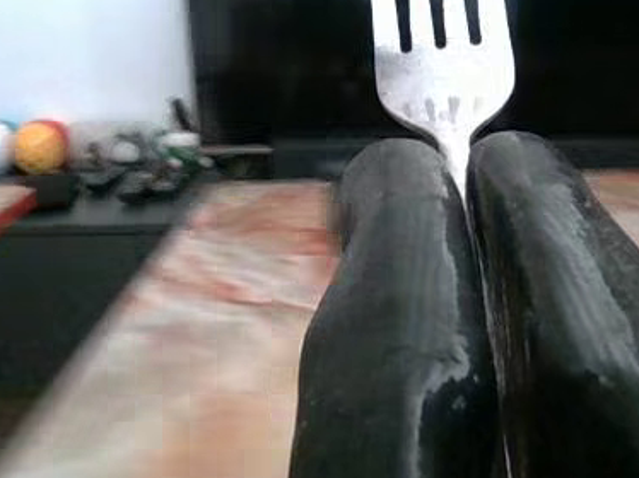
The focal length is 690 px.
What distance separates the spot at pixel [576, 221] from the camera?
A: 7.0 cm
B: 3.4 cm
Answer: A
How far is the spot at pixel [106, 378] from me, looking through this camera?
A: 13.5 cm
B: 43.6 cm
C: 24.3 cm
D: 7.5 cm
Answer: B
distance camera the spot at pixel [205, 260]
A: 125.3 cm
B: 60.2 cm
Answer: B
